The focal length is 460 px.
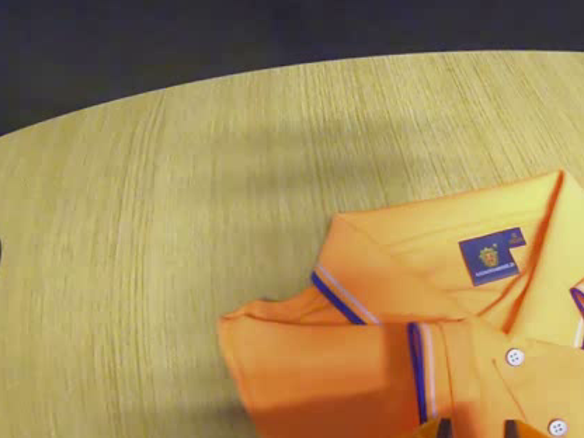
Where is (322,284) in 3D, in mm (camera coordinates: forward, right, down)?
(254, 16, 42)

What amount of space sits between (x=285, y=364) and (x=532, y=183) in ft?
0.678

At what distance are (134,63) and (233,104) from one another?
0.107 meters

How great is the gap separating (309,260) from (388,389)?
0.098 m

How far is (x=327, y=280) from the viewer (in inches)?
10.04

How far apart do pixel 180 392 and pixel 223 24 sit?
0.950 feet

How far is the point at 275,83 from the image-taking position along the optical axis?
37.0 cm

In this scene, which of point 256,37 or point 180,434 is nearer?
point 180,434

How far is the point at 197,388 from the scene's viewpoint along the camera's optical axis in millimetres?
236

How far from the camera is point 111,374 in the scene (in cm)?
24.9

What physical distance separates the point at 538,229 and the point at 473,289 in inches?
2.53

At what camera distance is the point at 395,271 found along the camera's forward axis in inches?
9.84

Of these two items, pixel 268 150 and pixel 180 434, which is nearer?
pixel 180 434

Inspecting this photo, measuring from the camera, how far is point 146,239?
0.300 meters

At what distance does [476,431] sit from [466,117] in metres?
0.258

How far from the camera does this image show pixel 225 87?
377 mm

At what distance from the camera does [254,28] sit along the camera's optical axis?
0.333 meters

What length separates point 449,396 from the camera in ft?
0.626

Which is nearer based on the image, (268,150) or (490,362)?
(490,362)

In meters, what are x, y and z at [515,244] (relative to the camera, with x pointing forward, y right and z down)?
(0.247, 0.135, 0.018)

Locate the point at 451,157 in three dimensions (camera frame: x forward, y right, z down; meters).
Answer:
(0.300, 0.110, -0.050)
